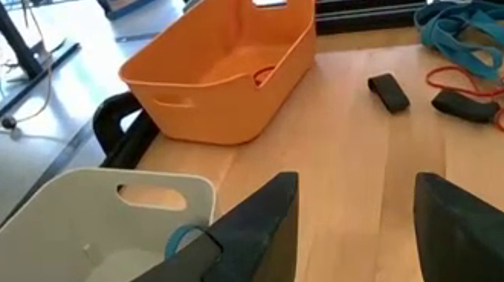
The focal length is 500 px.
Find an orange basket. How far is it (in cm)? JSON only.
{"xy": [197, 87], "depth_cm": 42.3}
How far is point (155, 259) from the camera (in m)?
0.361
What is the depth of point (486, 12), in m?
0.520
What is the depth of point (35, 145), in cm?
225.0
